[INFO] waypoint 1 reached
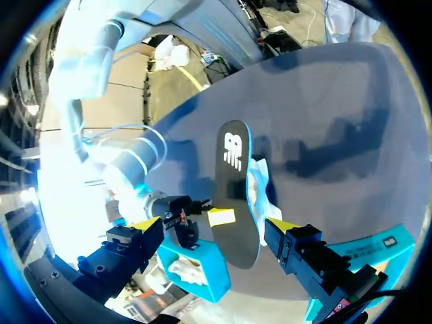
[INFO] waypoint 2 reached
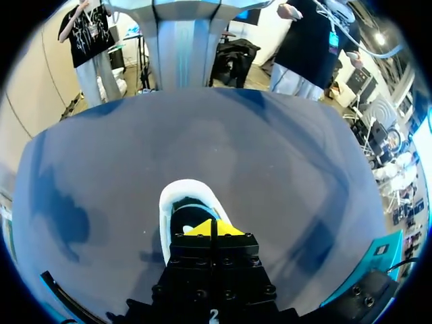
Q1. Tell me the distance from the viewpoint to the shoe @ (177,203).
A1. Approximately 4.8 inches.

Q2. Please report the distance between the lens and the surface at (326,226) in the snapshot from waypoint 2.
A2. Approximately 8.7 inches.

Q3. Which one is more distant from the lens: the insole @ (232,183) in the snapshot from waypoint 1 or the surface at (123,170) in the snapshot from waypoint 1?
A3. The surface at (123,170) in the snapshot from waypoint 1.

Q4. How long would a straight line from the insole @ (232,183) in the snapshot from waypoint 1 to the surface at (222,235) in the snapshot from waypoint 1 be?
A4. Approximately 3.9 inches.

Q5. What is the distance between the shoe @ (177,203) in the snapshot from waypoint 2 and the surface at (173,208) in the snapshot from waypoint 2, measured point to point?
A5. Approximately 0.3 inches.

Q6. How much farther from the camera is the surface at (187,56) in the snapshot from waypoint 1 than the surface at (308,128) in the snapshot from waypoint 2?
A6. 45.5 inches.

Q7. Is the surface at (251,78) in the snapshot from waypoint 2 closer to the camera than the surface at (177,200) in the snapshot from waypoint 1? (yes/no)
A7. No.

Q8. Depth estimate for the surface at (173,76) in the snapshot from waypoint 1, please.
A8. Approximately 69.6 inches.

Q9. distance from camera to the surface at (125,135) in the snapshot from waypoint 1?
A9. Approximately 74.4 inches.

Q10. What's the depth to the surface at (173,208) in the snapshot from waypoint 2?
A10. Approximately 4.9 inches.

